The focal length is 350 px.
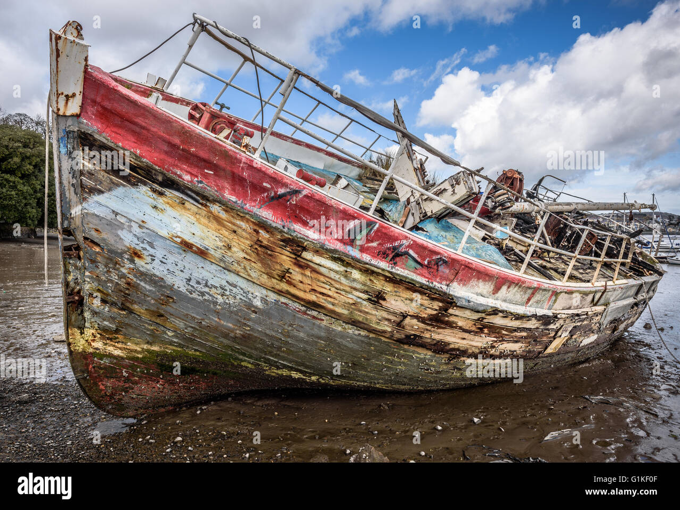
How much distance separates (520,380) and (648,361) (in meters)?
3.52

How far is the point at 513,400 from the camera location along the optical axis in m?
4.45

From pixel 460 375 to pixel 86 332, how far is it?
3.86 metres

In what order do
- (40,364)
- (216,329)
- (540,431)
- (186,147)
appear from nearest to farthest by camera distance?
(186,147)
(216,329)
(540,431)
(40,364)

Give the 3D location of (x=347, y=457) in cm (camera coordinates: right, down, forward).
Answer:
(6, 174, 304)

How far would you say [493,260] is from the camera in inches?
165

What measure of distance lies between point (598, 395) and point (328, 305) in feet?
13.9

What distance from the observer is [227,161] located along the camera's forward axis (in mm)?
2718

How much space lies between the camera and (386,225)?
3.07 metres

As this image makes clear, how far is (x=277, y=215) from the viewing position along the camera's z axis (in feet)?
9.28

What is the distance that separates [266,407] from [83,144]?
297 centimetres

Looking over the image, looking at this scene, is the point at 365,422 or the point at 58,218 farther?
the point at 365,422

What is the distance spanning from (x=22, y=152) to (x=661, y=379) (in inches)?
871

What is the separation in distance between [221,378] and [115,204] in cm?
190

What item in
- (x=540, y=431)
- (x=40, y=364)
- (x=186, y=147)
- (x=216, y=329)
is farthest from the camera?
(x=40, y=364)

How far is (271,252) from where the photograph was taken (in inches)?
114

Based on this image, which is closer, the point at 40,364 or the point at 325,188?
the point at 325,188

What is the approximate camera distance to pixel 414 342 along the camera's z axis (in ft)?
11.6

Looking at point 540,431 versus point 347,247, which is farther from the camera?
point 540,431

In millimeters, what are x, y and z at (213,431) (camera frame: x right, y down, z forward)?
(-1184, 1661, 3312)

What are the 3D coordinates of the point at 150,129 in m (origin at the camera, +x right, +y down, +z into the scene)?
(-1.41, -0.94, 2.63)

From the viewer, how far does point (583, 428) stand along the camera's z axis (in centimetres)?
384
